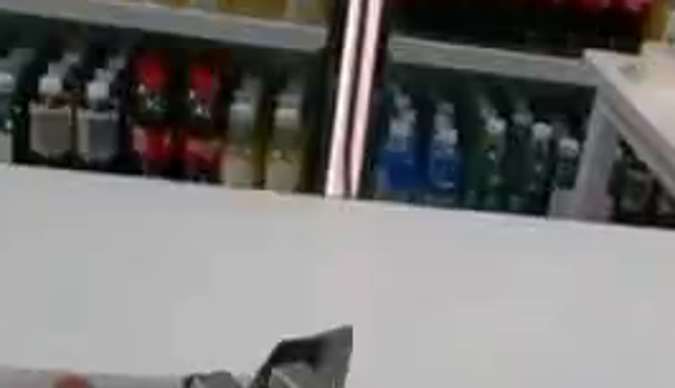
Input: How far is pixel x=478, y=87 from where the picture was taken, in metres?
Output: 1.553
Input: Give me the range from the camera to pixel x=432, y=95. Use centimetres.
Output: 154.3
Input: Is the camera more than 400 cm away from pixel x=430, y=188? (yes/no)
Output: no
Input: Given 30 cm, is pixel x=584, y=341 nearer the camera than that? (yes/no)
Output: no
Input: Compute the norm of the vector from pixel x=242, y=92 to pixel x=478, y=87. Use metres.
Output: 0.428
